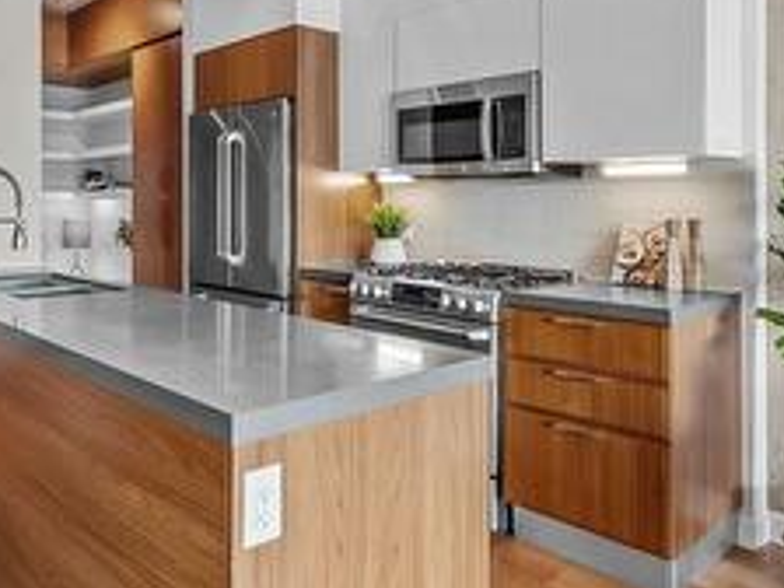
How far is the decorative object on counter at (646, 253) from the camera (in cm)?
307.8
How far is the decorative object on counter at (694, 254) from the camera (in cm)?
293.3
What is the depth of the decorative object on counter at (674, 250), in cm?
292.1
